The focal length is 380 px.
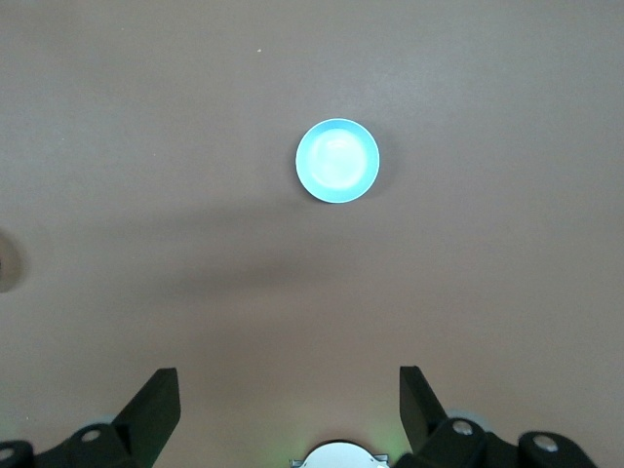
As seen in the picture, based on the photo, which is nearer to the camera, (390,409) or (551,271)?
(551,271)

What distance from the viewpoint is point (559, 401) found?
0.658m

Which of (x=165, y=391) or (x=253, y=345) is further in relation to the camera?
(x=253, y=345)

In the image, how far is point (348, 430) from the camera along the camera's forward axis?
69.3 cm

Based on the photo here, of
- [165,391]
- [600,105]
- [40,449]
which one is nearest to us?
[165,391]

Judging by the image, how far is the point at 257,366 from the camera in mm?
669

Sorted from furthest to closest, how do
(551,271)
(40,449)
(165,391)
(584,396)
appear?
(40,449) → (584,396) → (551,271) → (165,391)

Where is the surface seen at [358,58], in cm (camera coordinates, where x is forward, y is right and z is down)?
(54.8, 6.4, -25.8)

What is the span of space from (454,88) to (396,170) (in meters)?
0.144

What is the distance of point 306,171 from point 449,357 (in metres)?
0.402

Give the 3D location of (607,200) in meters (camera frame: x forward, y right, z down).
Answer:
(0.576, 0.453, -0.054)

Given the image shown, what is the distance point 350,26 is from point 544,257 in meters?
0.467

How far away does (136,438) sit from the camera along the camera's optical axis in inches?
4.53

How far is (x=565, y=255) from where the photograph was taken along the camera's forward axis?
1.968ft

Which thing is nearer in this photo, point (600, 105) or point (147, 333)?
point (600, 105)

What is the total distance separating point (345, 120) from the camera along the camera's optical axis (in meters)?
0.534

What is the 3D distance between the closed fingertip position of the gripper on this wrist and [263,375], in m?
0.550

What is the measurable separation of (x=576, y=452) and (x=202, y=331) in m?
0.632

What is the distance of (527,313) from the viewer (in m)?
0.625

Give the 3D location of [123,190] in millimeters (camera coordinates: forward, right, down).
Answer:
(608, -310, -73)

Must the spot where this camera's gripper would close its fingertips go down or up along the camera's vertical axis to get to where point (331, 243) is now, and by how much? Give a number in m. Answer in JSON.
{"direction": "up", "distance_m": 0.047}

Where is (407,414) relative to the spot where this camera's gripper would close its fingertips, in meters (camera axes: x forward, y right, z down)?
(-0.025, 0.045, 0.006)

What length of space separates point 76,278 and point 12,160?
8.45 inches

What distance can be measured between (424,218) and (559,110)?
24.8cm

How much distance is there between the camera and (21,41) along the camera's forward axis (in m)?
0.563

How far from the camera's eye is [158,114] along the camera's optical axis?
578mm

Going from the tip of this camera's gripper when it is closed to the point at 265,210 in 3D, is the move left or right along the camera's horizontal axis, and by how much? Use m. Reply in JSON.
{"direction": "left", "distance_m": 0.067}
